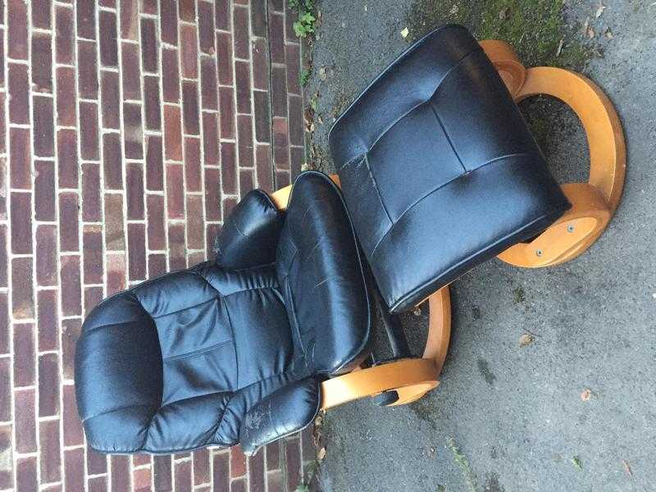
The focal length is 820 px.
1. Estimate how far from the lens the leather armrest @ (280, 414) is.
2.25 meters
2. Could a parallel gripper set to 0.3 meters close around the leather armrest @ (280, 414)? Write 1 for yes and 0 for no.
1
